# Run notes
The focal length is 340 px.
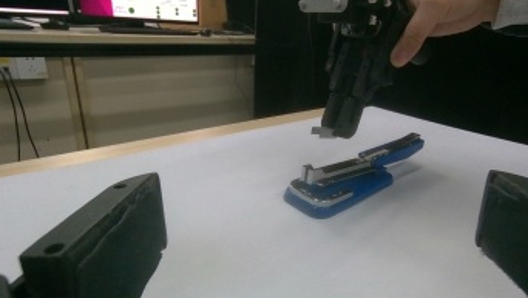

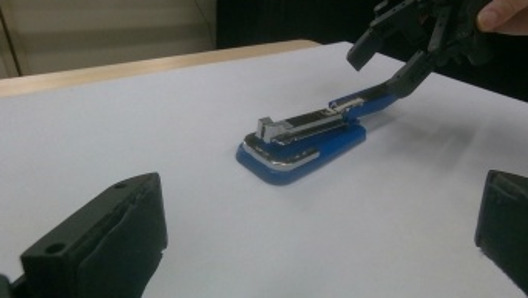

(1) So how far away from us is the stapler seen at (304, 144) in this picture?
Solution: About 0.280 m
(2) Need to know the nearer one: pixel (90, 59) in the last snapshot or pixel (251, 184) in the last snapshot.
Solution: Pixel (251, 184) in the last snapshot
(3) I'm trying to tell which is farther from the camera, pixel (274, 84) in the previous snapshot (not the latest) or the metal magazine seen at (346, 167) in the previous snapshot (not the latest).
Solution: Pixel (274, 84) in the previous snapshot (not the latest)
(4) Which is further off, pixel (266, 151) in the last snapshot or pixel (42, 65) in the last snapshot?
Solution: Pixel (42, 65) in the last snapshot
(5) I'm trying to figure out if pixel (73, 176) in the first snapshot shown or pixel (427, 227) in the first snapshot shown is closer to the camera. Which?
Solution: Pixel (427, 227) in the first snapshot shown
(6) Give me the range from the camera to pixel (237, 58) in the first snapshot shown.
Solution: About 1.757 m
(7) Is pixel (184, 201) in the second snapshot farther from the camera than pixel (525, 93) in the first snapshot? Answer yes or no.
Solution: No
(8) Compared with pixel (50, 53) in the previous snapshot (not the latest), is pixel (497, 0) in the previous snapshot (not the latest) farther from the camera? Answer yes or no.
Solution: No
